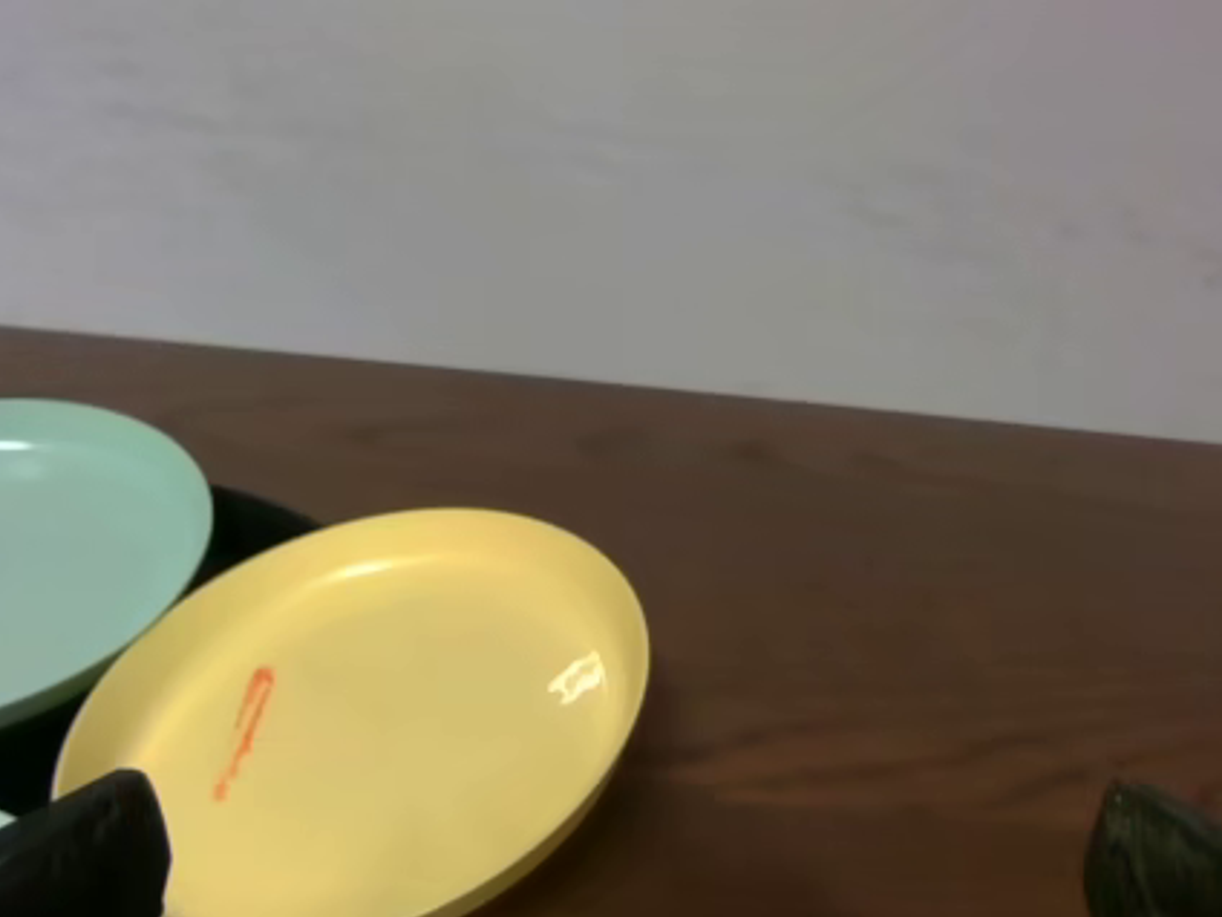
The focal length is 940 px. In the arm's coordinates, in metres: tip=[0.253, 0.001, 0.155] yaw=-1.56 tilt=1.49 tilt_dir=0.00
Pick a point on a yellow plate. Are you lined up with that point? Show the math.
Yellow plate: at (378, 722)
Where the gripper would land if lowered straight down: below the picture
Offset right in the picture ≈ -0.072 m
Offset up in the picture ≈ 0.177 m
Picture right, in the arm's axes = (cos(yaw), sin(yaw)) = (cos(-1.56), sin(-1.56)) = (0.011, -1.000)
Picture up, in the arm's axes = (-sin(yaw), cos(yaw)) = (1.000, 0.011)
Move = offset right × picture right + offset up × picture up = -0.072 × (0.011, -1.000) + 0.177 × (1.000, 0.011) = (0.176, 0.074) m
Target = tip + move = (0.253, 0.001) + (0.176, 0.074) = (0.429, 0.075) m
Distance to move = √(0.176² + 0.074²) = 0.191 m
Lined up (within 0.02 m)? 0.191 ≥ 0.02, so no
